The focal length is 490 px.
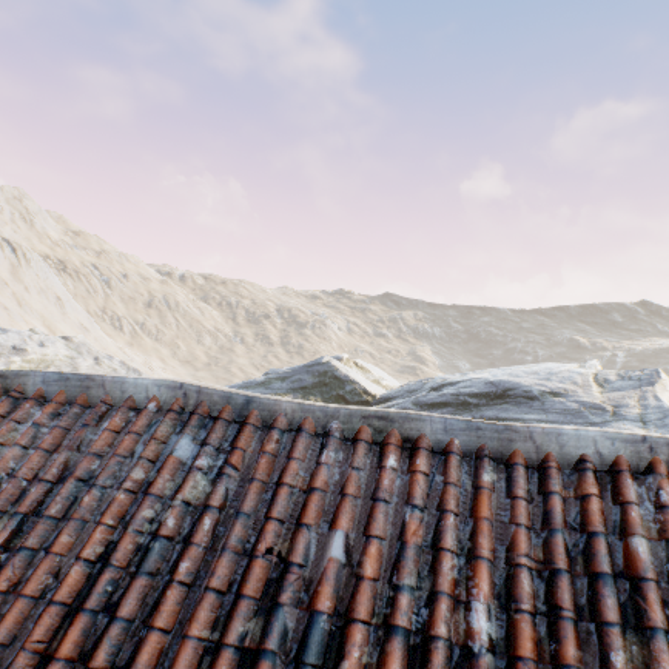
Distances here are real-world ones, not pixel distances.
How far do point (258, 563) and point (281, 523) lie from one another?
0.25 meters

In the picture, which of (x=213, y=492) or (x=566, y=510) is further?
(x=213, y=492)

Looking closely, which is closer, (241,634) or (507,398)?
(241,634)

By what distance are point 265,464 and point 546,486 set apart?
5.33 ft

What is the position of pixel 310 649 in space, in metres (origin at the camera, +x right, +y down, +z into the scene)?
(-0.10, 1.43, 2.14)

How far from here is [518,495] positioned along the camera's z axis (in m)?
2.63

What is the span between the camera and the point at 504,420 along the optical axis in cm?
1746

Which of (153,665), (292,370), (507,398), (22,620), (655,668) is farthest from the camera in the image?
(292,370)

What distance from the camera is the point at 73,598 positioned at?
97.4 inches

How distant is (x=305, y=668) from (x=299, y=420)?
1.44 m

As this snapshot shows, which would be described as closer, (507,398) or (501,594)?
(501,594)

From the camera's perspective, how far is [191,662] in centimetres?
218

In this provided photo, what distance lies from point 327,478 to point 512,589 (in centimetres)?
113

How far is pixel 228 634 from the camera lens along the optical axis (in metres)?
2.23

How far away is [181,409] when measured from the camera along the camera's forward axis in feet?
11.1

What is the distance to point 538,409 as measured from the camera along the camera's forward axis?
694 inches

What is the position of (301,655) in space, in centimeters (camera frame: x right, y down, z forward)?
(-14, 145, 214)

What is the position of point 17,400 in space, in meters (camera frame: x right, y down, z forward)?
(-2.31, 0.50, 3.67)

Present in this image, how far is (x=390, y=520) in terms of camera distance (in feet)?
8.65

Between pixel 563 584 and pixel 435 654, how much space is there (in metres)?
0.70

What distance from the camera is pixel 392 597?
2.30m

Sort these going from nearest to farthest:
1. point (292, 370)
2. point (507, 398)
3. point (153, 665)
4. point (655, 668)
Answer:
1. point (655, 668)
2. point (153, 665)
3. point (507, 398)
4. point (292, 370)

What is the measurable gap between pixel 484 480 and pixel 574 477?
0.51 m
